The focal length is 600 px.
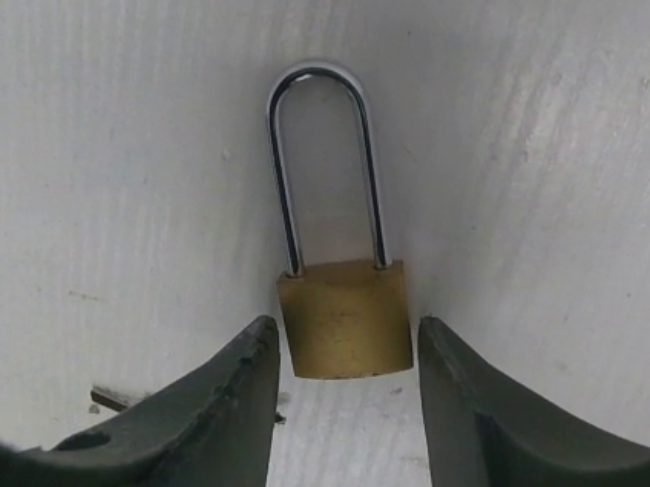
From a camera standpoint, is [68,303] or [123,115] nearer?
[123,115]

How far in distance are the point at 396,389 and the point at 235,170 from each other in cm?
7.1

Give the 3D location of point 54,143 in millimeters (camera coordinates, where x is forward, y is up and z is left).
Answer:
(142, 23, 63)

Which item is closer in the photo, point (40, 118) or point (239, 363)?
point (239, 363)

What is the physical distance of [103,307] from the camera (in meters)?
0.158

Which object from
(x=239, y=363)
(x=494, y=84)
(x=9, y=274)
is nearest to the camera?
(x=239, y=363)

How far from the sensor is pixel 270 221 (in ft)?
0.474

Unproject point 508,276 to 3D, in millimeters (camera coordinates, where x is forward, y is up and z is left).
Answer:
(144, -8, -45)

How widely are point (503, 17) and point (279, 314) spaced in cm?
8.7

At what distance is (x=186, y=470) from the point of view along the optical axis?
0.215ft

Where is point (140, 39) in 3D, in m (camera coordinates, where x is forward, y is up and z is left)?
(0.131, 0.044, 0.040)

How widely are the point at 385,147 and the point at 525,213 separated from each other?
3.6cm

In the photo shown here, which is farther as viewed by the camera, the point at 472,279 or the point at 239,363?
the point at 472,279

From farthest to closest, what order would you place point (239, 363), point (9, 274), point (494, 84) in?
point (9, 274) → point (494, 84) → point (239, 363)

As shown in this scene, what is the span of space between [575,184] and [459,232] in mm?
28

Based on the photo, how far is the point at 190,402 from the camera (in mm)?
90

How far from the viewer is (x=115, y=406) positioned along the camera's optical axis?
171 mm

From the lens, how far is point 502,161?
0.437 ft

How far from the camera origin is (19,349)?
0.166 meters

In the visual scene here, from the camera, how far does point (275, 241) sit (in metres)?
0.146

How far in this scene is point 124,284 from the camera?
0.155m

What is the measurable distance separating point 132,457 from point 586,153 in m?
0.112
